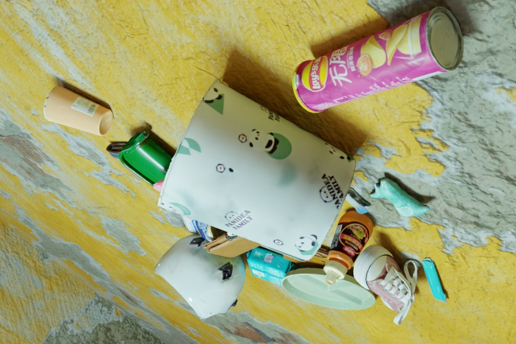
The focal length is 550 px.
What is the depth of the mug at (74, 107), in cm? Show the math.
Edges: (45, 99), (109, 129)
Physical size parallel to the image plane ~ 14.8 cm
Size in the image = sqrt((109 - 45)**2 + (129 - 99)**2) = 71 px
Distance from the camera = focal length * physical size / size in the image = 550 * 14.8 / 71 = 114.6 cm
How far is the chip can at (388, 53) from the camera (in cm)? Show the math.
Edges: (295, 98), (461, 30)
Physical size parallel to the image plane ~ 21.7 cm
Size in the image = sqrt((461 - 295)**2 + (98 - 30)**2) = 179 px
Distance from the camera = focal length * physical size / size in the image = 550 * 21.7 / 179 = 66.7 cm
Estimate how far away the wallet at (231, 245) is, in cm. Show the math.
Edges: (203, 246), (259, 245)
Physical size parallel to the image plane ~ 13.2 cm
Size in the image = sqrt((259 - 203)**2 + (246 - 245)**2) = 56 px
Distance from the camera = focal length * physical size / size in the image = 550 * 13.2 / 56 = 129.6 cm
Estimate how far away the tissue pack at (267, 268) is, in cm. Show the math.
Edges: (246, 253), (290, 270)
Physical size parallel to the image plane ~ 12.1 cm
Size in the image = sqrt((290 - 246)**2 + (270 - 253)**2) = 47 px
Distance from the camera = focal length * physical size / size in the image = 550 * 12.1 / 47 = 141.6 cm
